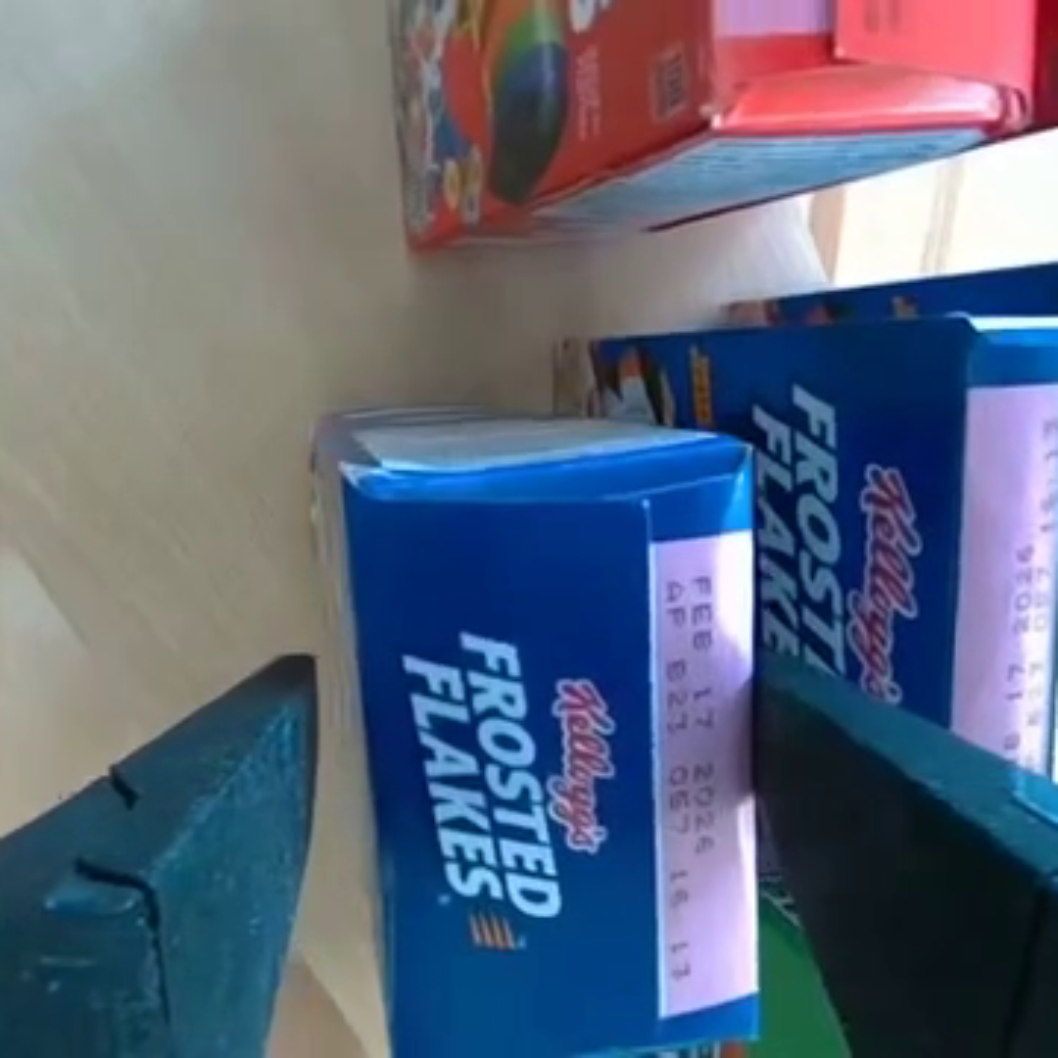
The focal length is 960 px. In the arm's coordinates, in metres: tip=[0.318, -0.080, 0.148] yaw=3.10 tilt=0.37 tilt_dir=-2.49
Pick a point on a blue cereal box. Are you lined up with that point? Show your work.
Blue cereal box: pixel (539, 553)
Spot straight below the gripper: (548, 694)
Error right in the image ~ -0.008 m
Error up in the image ~ 0.020 m
Image right, in the arm's axes = (cos(yaw), sin(yaw)) = (cos(3.10), sin(3.10)) = (-0.999, 0.042)
Image up, in the arm's axes = (-sin(yaw), cos(yaw)) = (-0.042, -0.999)
Move = error right * image right + error up * image up = -0.008 * (-0.999, 0.042) + 0.020 * (-0.042, -0.999) = (0.007, -0.020) m
Target = tip + move = (0.318, -0.080) + (0.007, -0.020) = (0.325, -0.100) m
Length of the move = sqrt(0.007**2 + (-0.020)**2) = 0.021 m
Lined up (within 0.02 m)? 0.021 >= 0.02, so no
